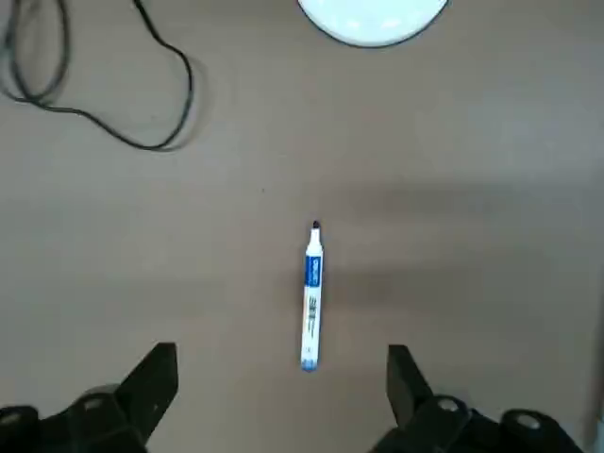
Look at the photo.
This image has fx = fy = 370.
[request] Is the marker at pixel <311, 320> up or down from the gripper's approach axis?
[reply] You'd move down.
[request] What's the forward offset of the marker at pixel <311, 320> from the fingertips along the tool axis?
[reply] 168 mm from the fingertips.
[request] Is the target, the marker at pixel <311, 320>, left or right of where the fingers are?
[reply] Should be right.
